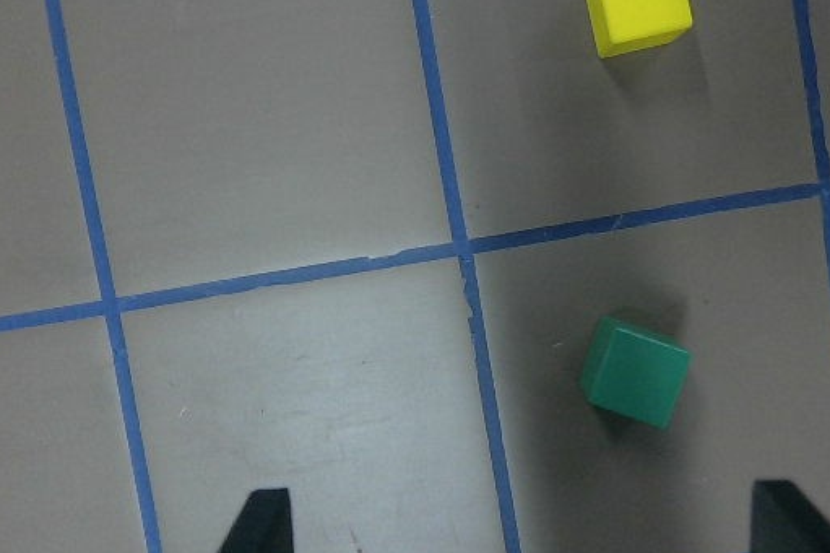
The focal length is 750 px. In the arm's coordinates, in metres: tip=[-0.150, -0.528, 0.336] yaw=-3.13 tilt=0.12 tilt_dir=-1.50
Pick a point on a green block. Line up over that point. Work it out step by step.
Green block: pixel (635, 370)
Where the gripper would land: (485, 318)
Offset right in the image ≈ 0.088 m
Offset up in the image ≈ -0.027 m
Image right, in the arm's axes = (cos(yaw), sin(yaw)) = (cos(-3.13), sin(-3.13)) = (-1.000, -0.012)
Image up, in the arm's axes = (-sin(yaw), cos(yaw)) = (0.012, -1.000)
Move = offset right * image right + offset up * image up = 0.088 * (-1.000, -0.012) + (-0.027) * (0.012, -1.000) = (-0.088, 0.026) m
Goal = tip + move = (-0.150, -0.528) + (-0.088, 0.026) = (-0.238, -0.502) m
Length of the move = sqrt((-0.088)^2 + 0.026^2) = 0.092 m
Lined up already (within 0.02 m)? 0.092 >= 0.02, so no
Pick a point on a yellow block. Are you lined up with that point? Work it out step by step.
Yellow block: pixel (639, 7)
Where the gripper would land: (485, 318)
Offset right in the image ≈ 0.093 m
Offset up in the image ≈ 0.187 m
Image right, in the arm's axes = (cos(yaw), sin(yaw)) = (cos(-3.13), sin(-3.13)) = (-1.000, -0.012)
Image up, in the arm's axes = (-sin(yaw), cos(yaw)) = (0.012, -1.000)
Move = offset right * image right + offset up * image up = 0.093 * (-1.000, -0.012) + 0.187 * (0.012, -1.000) = (-0.091, -0.188) m
Goal = tip + move = (-0.150, -0.528) + (-0.091, -0.188) = (-0.241, -0.716) m
Length of the move = sqrt((-0.091)^2 + (-0.188)^2) = 0.209 m
Lined up (within 0.02 m)? 0.209 >= 0.02, so no
